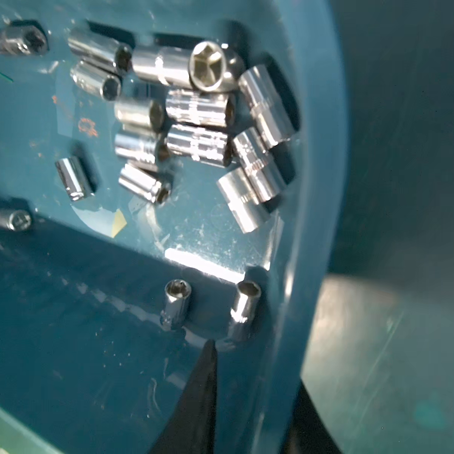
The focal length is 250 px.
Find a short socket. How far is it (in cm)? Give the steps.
Position in the image: (203, 109)
Edge pixels: (165, 105), (234, 111)
Apparent size = √((234 - 165)² + (111 - 105)²) = 69 px
Actual size ≈ 3.0 cm
Depth = focal length × actual size / apparent size = 250 × 3.0 / 69 = 10.9 cm
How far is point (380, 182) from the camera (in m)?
0.093
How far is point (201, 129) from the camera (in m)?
0.108
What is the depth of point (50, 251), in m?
0.165
